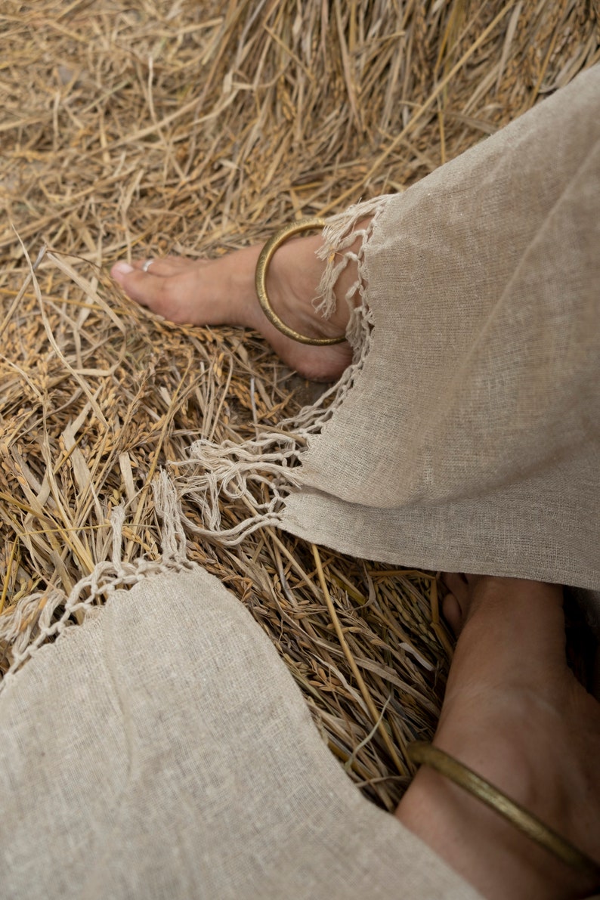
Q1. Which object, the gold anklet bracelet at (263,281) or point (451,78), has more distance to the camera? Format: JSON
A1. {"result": "point (451,78)"}

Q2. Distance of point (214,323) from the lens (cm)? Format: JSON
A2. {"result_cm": 76.6}

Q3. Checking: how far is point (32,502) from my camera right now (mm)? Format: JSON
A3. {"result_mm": 625}

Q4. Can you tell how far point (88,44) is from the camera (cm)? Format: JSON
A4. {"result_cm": 91.9}

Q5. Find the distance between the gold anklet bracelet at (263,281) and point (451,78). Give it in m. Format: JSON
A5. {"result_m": 0.352}

